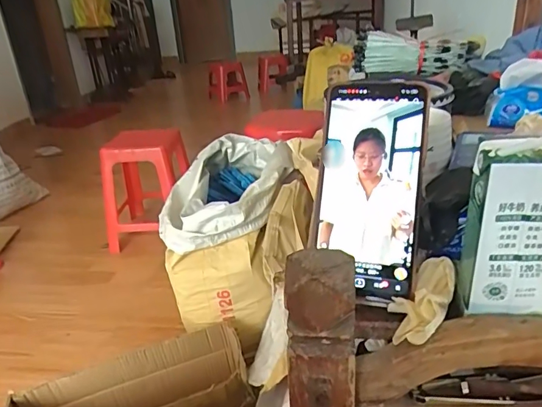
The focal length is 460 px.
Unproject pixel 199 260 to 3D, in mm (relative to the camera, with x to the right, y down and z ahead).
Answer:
(-167, 133, 1071)

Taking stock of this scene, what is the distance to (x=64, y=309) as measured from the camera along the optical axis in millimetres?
1668

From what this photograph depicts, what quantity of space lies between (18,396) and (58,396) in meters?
0.081

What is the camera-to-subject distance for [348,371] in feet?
0.980

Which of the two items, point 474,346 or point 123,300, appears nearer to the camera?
point 474,346

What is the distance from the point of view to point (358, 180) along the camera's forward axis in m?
0.352

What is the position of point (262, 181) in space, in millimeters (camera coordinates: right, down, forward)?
(-20, -51, 1054)

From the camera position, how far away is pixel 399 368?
1.016 ft

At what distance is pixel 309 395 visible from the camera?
12.32 inches

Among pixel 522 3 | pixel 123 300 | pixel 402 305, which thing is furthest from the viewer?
pixel 123 300

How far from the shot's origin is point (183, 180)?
4.235 ft

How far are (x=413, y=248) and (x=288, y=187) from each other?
0.725 meters

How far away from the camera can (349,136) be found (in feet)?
1.175

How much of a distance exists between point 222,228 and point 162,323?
0.685m

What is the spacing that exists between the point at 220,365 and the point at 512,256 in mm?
942

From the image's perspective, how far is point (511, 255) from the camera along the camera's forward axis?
0.282 metres

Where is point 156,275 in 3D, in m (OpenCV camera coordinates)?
(-0.462, 0.290, 1.848)

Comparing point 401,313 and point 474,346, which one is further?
point 401,313

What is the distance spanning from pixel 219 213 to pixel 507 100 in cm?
58.3

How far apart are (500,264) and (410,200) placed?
0.256 feet

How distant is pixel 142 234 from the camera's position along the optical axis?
6.824ft

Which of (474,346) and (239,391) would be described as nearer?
(474,346)

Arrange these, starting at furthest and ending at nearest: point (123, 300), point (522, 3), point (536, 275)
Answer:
point (123, 300) > point (522, 3) > point (536, 275)
